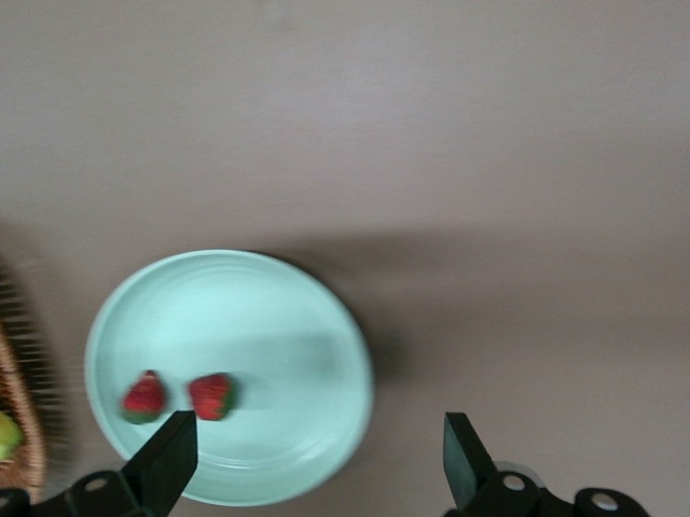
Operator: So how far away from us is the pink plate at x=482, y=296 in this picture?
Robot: not in the image
